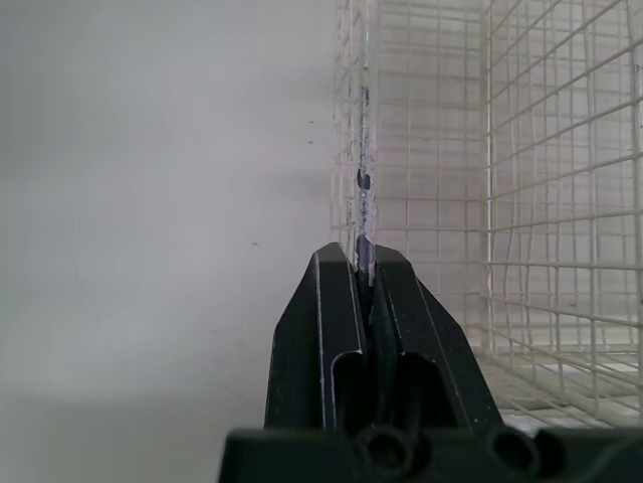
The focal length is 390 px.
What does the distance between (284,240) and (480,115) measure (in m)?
0.113

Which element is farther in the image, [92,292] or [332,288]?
[92,292]

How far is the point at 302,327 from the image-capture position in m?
0.066

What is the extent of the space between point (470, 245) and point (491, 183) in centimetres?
3.1

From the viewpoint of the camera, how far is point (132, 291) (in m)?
0.167

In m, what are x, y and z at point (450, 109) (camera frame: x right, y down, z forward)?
(0.063, -0.066, 0.189)

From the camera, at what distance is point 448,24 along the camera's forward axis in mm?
191

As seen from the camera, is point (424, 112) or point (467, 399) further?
point (424, 112)

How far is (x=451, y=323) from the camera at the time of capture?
0.068 meters

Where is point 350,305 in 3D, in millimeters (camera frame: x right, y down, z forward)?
(5, 10, 69)

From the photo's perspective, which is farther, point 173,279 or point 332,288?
point 173,279

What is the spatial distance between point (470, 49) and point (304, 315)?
0.592ft

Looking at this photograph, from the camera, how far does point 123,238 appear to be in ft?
0.548

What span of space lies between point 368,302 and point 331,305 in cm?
1.0

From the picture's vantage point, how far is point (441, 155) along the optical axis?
7.40 inches

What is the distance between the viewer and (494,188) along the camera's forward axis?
0.617 feet

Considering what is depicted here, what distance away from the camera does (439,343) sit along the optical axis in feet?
0.210

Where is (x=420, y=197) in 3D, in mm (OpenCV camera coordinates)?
(47, -23, 187)

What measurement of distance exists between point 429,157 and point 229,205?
9.6 centimetres

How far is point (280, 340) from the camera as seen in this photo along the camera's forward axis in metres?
0.064
